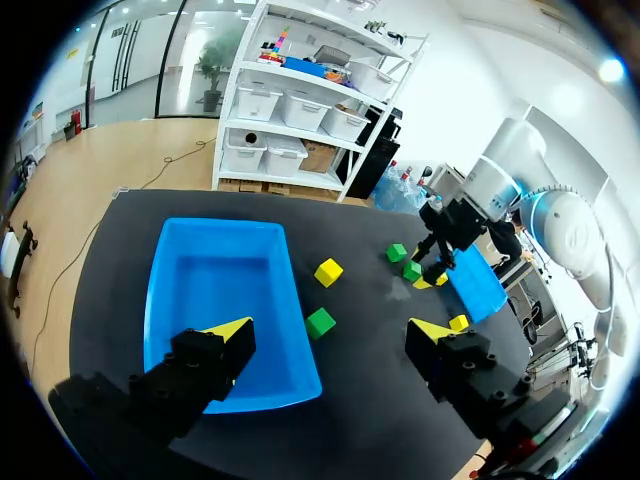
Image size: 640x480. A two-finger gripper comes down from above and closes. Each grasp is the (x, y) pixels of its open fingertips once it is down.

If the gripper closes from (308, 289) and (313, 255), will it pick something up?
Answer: No

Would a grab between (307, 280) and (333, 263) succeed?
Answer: Yes

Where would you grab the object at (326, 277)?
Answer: [[315, 265], [338, 286]]

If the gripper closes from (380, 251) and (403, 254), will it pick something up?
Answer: Yes

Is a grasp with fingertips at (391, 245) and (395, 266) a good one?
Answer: Yes

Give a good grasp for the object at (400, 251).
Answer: [[385, 260], [407, 258]]

